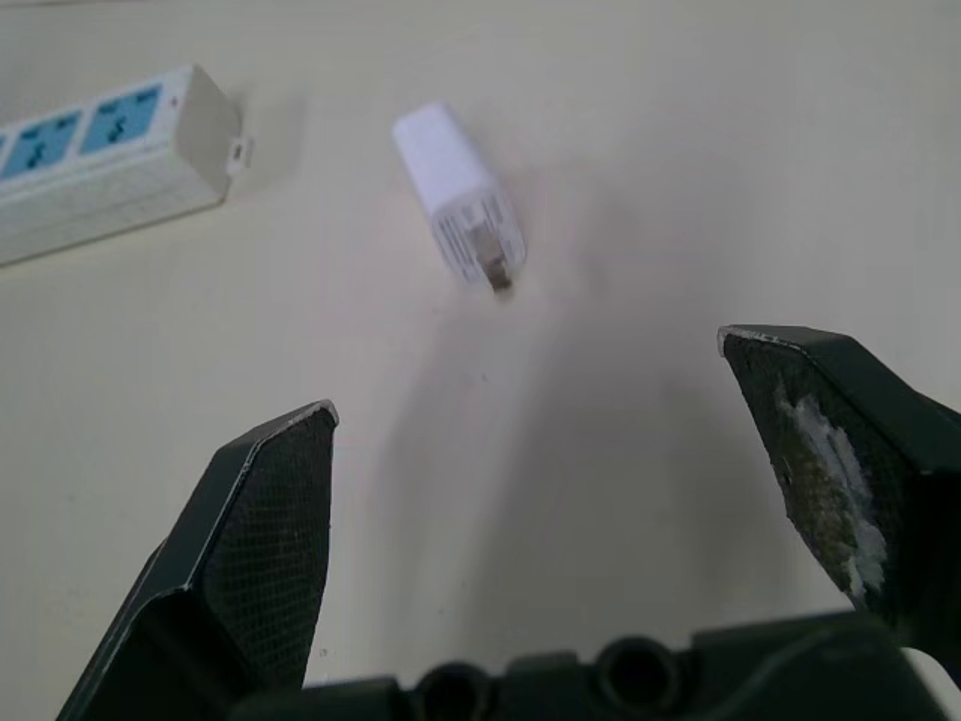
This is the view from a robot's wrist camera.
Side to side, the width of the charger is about 21 mm.
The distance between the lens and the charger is 158 mm.
